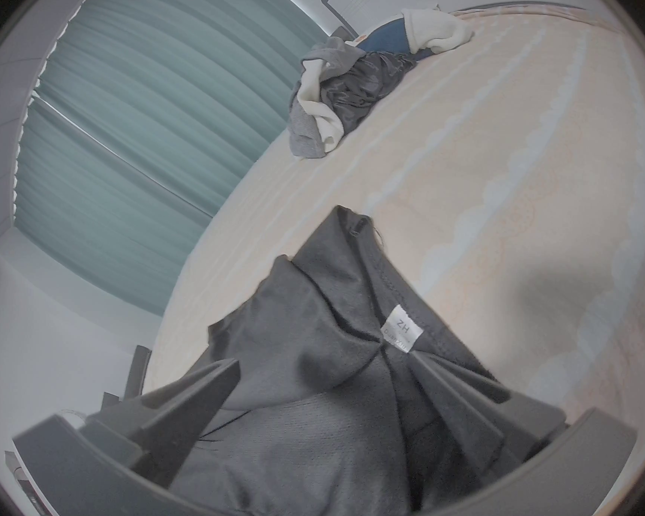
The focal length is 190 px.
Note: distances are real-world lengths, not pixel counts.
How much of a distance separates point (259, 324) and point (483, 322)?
0.157m

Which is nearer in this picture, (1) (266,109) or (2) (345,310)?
(2) (345,310)

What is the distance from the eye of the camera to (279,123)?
1.273 meters

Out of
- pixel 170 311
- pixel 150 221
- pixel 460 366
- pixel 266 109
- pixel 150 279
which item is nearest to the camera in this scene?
pixel 460 366

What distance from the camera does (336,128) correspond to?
0.256 m

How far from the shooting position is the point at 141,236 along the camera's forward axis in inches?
54.85

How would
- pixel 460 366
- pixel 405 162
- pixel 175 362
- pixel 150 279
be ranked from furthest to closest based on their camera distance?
pixel 150 279
pixel 175 362
pixel 405 162
pixel 460 366

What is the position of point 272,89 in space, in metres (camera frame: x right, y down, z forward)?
(-0.355, -1.223, 1.110)

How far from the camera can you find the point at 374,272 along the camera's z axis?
116 mm

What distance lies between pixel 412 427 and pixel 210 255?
654 millimetres

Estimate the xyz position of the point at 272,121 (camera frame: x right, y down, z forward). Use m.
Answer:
(-0.367, -1.028, 1.251)

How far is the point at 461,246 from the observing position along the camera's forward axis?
0.289 ft

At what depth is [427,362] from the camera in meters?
0.069

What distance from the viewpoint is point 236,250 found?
0.360m

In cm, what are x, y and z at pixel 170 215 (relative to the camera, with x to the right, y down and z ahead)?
(-133.0, -37.8, 140.0)

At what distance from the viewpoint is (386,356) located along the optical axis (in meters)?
0.086

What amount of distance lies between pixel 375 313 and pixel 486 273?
60mm

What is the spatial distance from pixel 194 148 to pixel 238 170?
38.5 cm

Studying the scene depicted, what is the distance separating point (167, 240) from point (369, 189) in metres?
2.018

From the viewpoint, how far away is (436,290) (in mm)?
88

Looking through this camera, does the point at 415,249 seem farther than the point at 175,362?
No

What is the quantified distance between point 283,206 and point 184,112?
4.993 feet

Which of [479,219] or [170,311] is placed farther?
[170,311]
